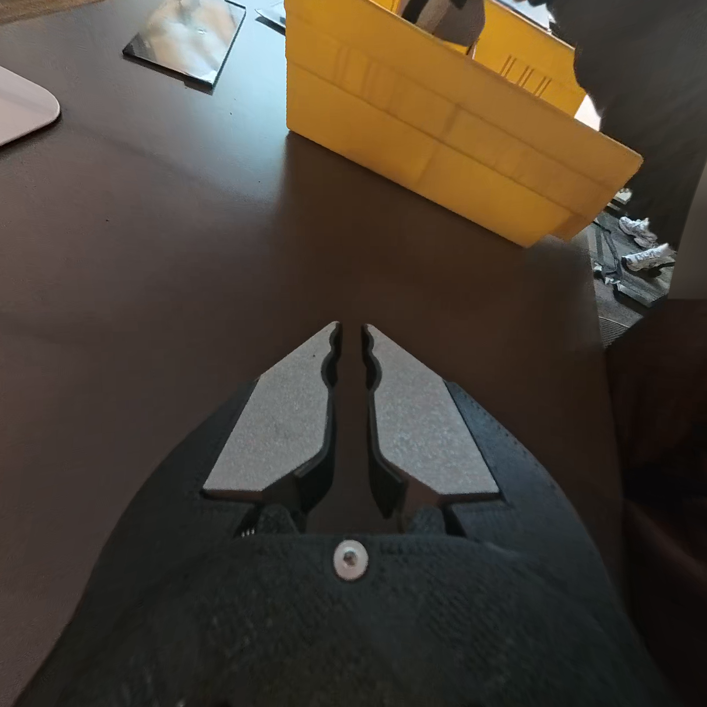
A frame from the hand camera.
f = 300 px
Could you estimate how far point (x=107, y=146) is from the camera, in inches? -> 8.2 inches.
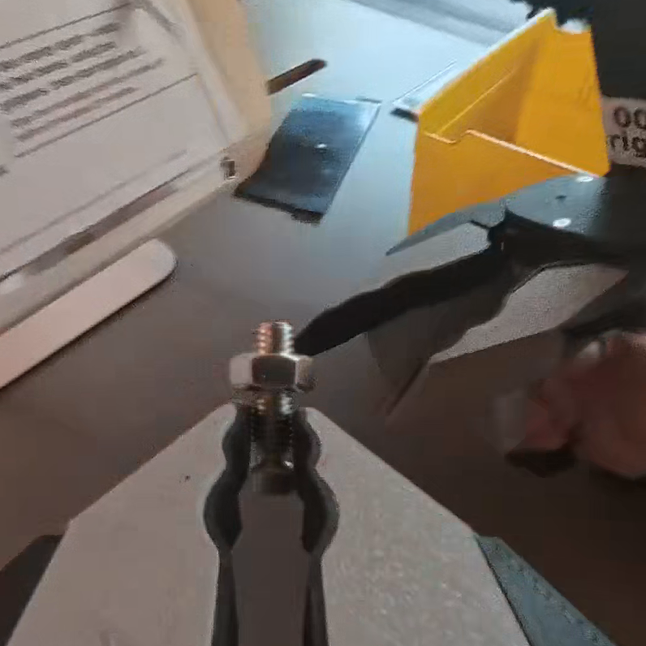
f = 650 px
Could you estimate how far point (x=365, y=2) is from the camera, in inches? -> 125.2 inches.
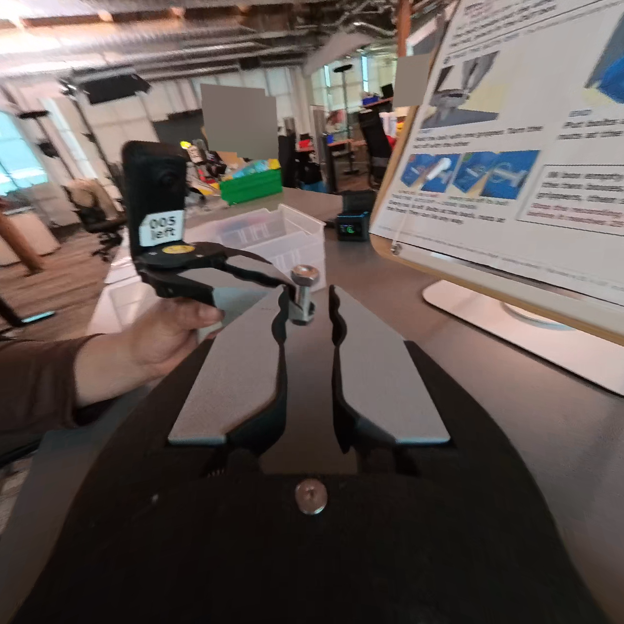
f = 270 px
Could you estimate how far the nut at (x=302, y=312) is from the camera, in inches? -> 7.1 inches.
